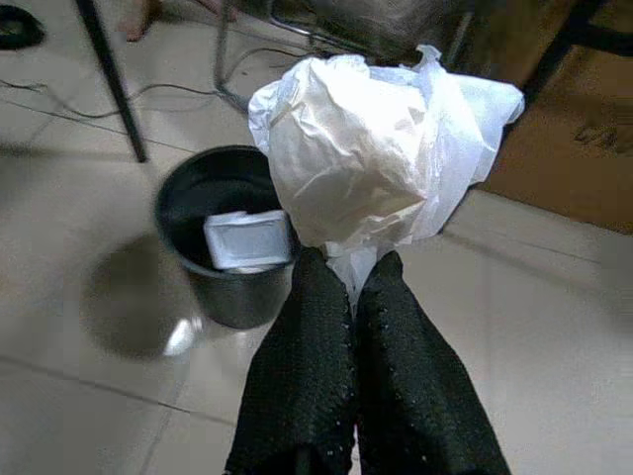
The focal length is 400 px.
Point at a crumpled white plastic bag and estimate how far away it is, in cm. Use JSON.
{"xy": [366, 159], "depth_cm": 7.5}
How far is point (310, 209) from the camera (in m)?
0.08
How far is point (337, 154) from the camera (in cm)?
7.7
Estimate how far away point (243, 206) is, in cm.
73.3
